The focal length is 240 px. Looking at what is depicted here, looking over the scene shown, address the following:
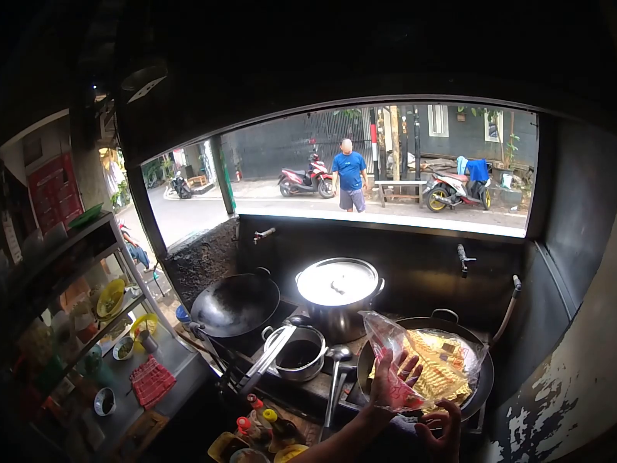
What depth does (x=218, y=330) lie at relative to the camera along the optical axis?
97.8 cm

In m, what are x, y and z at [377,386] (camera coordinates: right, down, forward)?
(0.113, 0.271, 0.336)

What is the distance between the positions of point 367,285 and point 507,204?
14.020 feet

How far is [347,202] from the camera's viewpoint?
3.740 m

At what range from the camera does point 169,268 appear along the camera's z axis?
3.459 feet

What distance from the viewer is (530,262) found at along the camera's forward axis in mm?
599

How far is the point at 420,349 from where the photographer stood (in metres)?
0.675

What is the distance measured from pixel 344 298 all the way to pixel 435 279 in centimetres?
38.4

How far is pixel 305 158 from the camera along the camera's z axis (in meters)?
7.335

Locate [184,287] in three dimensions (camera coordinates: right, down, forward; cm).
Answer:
(-67.5, 28.8, 112.2)

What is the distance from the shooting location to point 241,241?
1.387 metres

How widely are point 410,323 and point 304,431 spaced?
0.572 meters

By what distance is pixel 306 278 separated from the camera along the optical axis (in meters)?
0.970

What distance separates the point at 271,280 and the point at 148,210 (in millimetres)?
747

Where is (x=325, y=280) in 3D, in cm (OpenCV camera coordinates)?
(6.6, 19.7, 93.7)

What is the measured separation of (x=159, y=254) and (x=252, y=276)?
1.697 feet

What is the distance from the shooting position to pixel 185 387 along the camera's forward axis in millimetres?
776
